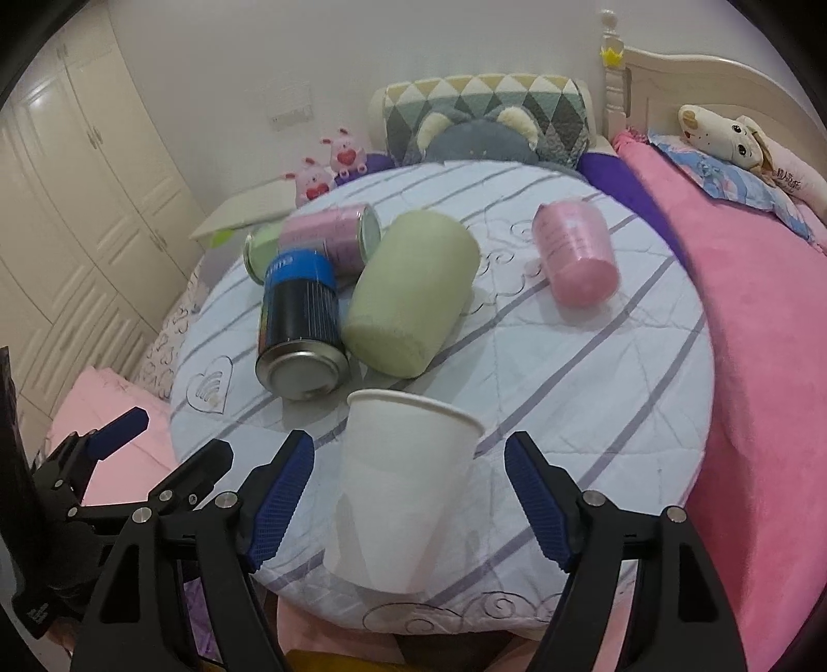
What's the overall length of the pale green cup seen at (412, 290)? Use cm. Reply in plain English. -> Along its longest axis, the pale green cup seen at (412, 290) measures 11.6 centimetres.
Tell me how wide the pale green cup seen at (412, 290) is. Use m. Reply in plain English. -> Measured across, the pale green cup seen at (412, 290) comes to 0.068 metres.
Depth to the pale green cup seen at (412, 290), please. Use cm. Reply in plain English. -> The z-distance from the camera to the pale green cup seen at (412, 290) is 18.6 centimetres.
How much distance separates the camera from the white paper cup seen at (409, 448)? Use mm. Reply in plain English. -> The white paper cup seen at (409, 448) appears at a camera distance of 126 millimetres.
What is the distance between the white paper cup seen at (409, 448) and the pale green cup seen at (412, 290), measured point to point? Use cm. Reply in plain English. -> Straight-line distance, the white paper cup seen at (409, 448) to the pale green cup seen at (412, 290): 9.7 centimetres.
